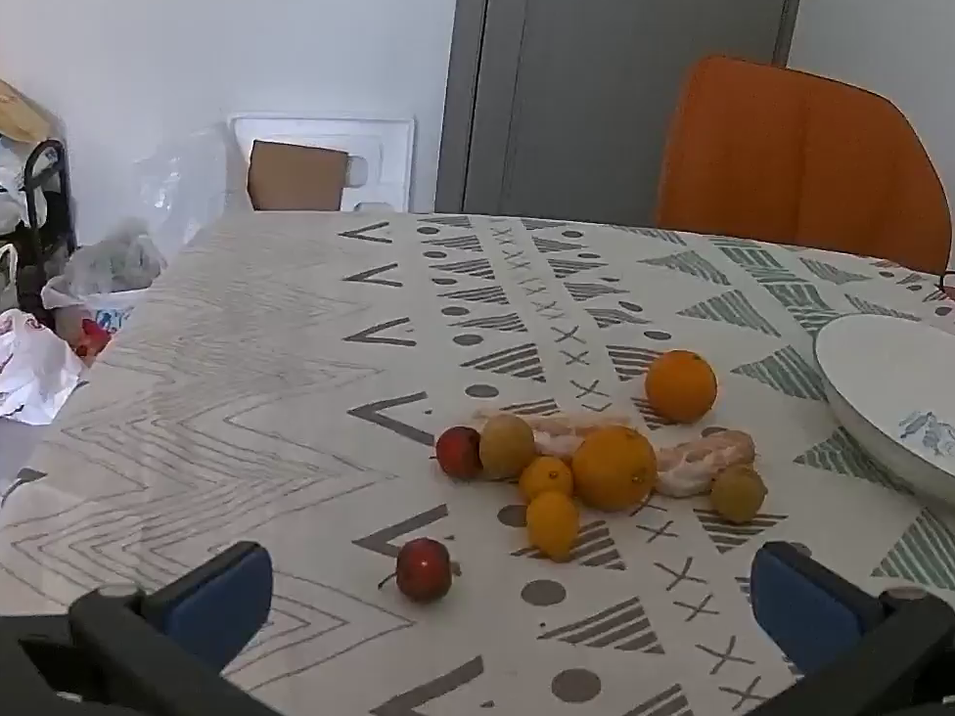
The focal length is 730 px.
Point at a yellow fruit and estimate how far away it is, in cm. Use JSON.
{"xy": [612, 466], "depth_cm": 32.4}
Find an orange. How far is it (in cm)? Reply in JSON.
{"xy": [682, 386], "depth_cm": 39.9}
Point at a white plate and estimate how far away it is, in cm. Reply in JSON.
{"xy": [932, 404], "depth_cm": 45.4}
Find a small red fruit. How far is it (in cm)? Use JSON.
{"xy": [460, 444], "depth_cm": 33.8}
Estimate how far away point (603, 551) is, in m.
0.318
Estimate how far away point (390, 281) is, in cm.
51.3
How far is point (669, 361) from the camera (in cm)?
40.8
